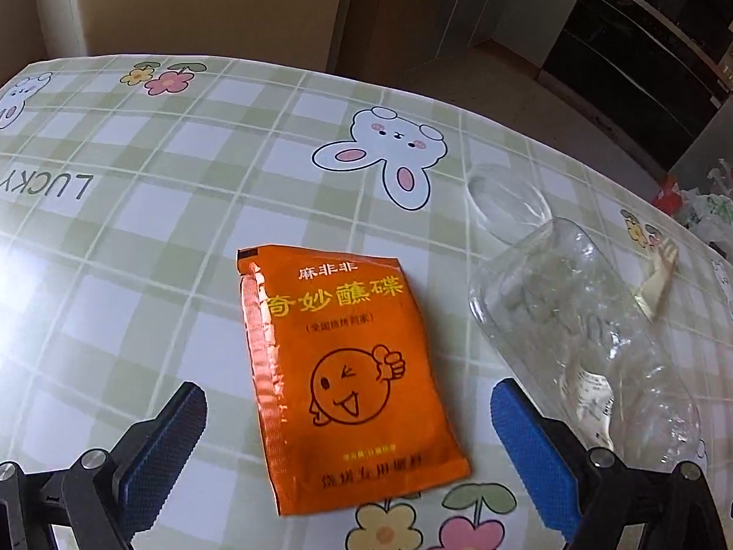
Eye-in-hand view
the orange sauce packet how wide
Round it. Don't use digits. Seven centimetres
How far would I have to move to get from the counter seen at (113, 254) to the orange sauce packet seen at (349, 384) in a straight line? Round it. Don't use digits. Thirteen centimetres
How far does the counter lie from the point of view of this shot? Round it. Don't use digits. Sixteen centimetres
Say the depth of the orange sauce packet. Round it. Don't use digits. Fourteen centimetres
